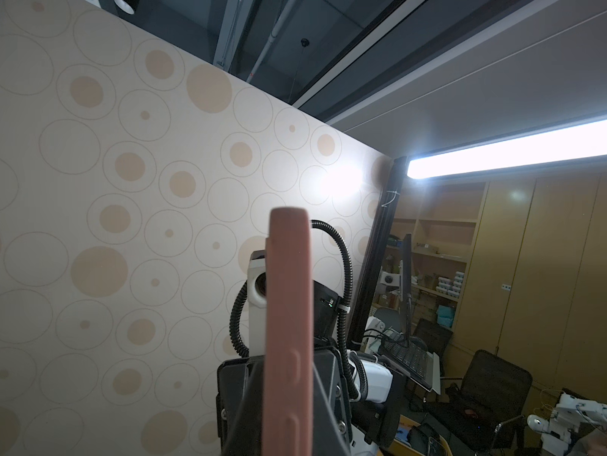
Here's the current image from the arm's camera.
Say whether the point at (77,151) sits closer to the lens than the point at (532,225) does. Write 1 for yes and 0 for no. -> 1
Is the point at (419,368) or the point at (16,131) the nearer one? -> The point at (16,131)
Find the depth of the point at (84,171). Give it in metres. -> 0.496 m
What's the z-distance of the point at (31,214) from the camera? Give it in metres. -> 0.462 m
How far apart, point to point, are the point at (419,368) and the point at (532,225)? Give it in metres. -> 3.041 m
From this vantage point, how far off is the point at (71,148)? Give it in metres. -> 0.484 m
